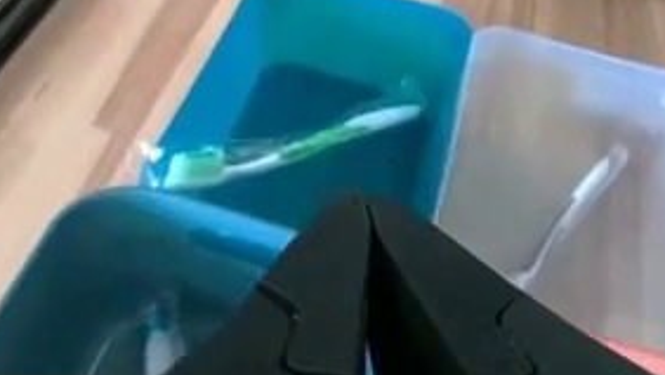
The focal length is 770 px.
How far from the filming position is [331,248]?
87 mm

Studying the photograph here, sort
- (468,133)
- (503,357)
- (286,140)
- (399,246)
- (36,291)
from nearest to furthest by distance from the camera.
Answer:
(503,357) < (399,246) < (36,291) < (286,140) < (468,133)

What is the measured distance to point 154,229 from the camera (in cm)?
31.8

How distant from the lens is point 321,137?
1.313 feet

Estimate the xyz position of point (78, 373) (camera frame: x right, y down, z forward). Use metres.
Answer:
(-0.109, 0.079, 0.330)

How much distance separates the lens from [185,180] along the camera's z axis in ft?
1.097

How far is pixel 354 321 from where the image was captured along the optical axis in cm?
7.1

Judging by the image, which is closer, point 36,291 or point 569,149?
point 36,291

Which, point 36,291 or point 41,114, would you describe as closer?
point 36,291

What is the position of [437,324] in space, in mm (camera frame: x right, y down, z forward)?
(9, 12, 71)

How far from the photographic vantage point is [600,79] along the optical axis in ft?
1.437

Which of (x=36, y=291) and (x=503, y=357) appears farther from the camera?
(x=36, y=291)

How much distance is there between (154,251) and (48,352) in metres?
0.058

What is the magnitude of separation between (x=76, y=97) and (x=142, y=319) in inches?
6.24

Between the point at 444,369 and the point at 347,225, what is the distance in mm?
29

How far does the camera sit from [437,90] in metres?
0.450

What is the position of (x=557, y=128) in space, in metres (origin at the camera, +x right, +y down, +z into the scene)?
(0.136, -0.037, 0.469)

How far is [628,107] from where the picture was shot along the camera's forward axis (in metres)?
0.446

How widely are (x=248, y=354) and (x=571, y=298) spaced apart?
0.364 m

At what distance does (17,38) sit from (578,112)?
34.3cm

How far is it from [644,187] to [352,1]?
0.638 ft

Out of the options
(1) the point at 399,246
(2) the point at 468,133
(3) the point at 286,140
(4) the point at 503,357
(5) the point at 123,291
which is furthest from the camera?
(2) the point at 468,133

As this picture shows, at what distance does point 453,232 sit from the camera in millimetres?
418
